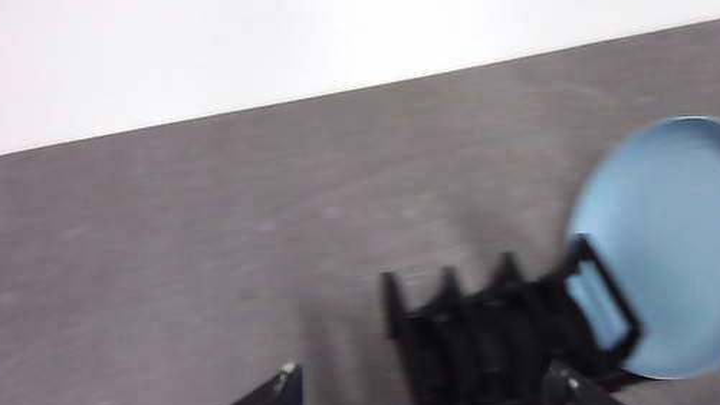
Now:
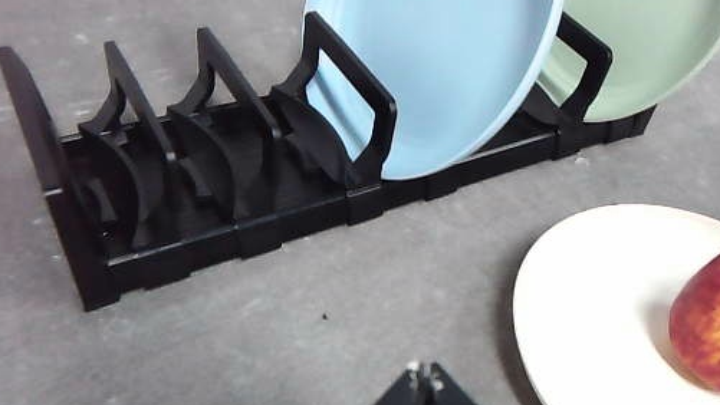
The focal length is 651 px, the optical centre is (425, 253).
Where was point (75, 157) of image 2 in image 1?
[414, 329]
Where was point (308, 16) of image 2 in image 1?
[579, 236]
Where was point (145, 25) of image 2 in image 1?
[451, 200]
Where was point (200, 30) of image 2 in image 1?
[504, 255]
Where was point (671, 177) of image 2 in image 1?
out of view
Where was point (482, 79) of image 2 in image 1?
[714, 315]
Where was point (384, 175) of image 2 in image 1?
[628, 369]
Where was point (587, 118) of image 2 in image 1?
out of view
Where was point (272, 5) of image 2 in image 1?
[543, 177]
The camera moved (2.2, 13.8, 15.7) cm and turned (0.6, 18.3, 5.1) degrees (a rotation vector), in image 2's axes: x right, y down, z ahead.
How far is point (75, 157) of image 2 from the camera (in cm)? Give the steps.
In image 1: (414, 329)
Lens distortion: small
Corrected for the turn = (414, 329) rotated by (-0.6, -18.3, -5.1) degrees = (205, 351)
Shift in y = 351 - 157 = 194 px
Pixels from centre = 351 - 253 = 98 px
Depth = (focal length * move down - pixels from centre * move ahead) / shift = (651 * 13.8 - 98 * 15.7) / 194 = (8983.8 - 1538.6) / 194 = 7445.2 / 194 = 38.4 cm
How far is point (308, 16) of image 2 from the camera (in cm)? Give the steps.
In image 1: (579, 236)
Lens distortion: small
Corrected for the turn = (579, 236) rotated by (-0.6, -18.3, -5.1) degrees = (367, 239)
Shift in y = 239 - 16 = 223 px
Pixels from centre = 239 - 253 = -14 px
Depth = (focal length * move down - pixels from centre * move ahead) / shift = (651 * 13.8 - (-14) * 15.7) / 223 = (8983.8 - (-219.8)) / 223 = 9203.6 / 223 = 41.3 cm
